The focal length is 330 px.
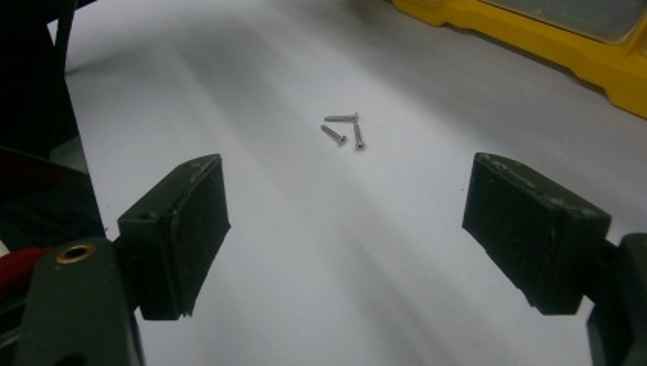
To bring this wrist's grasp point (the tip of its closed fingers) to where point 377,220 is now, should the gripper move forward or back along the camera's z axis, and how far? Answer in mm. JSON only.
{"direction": "forward", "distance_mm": 73}

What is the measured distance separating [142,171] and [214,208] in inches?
7.20

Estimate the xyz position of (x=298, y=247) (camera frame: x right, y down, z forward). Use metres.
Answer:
(-0.014, 0.036, 0.184)

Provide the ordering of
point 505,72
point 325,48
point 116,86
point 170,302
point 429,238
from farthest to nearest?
1. point 116,86
2. point 325,48
3. point 505,72
4. point 429,238
5. point 170,302

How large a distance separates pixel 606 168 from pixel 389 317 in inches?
5.62

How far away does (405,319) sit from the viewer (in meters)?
0.152

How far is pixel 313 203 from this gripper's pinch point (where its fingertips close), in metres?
0.089

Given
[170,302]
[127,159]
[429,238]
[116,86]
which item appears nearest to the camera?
[170,302]

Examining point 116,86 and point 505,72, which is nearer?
point 505,72

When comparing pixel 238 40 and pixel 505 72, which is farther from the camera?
pixel 238 40

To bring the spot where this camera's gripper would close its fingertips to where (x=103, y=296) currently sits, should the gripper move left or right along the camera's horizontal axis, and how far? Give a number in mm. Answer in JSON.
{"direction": "left", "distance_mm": 47}

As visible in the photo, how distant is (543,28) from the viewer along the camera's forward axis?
0.718 ft

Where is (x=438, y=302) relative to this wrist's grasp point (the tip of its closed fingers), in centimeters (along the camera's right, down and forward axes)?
(4.5, 4.9, 4.1)

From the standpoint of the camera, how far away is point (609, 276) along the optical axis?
0.065 metres

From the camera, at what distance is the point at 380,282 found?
6.47 inches

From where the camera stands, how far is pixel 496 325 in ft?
0.470

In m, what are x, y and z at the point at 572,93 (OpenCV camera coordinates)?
(0.161, -0.057, 0.212)

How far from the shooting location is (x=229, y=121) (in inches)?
10.25

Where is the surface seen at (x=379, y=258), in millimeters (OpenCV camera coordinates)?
(29, 39, 172)

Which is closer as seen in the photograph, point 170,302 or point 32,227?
point 170,302

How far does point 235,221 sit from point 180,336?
6.7cm

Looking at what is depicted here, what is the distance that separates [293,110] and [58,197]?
238 mm

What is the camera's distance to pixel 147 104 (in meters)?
0.296

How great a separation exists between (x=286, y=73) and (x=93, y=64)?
0.766 feet

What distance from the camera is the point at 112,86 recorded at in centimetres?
32.5

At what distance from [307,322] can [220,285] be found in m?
0.053

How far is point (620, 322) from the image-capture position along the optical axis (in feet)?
0.195
